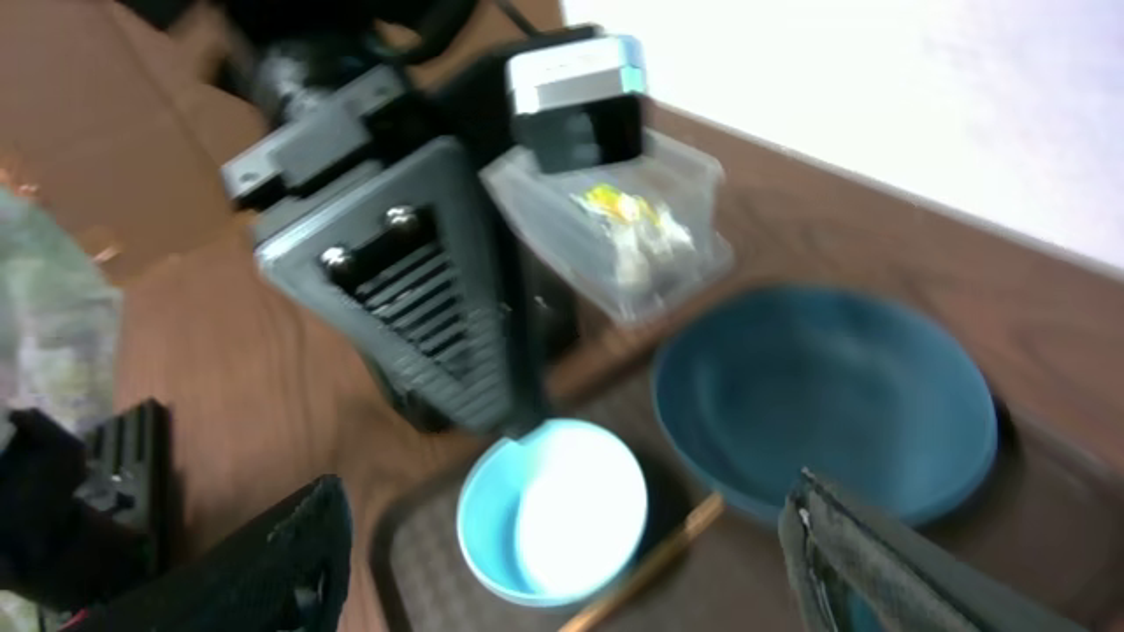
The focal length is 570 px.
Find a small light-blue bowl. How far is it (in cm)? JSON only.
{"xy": [552, 509], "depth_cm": 39.7}
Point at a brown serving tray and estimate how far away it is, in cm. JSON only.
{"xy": [1037, 529], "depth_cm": 32.2}
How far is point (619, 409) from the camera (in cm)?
45.1
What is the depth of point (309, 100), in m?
0.18
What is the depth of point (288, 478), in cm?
48.1
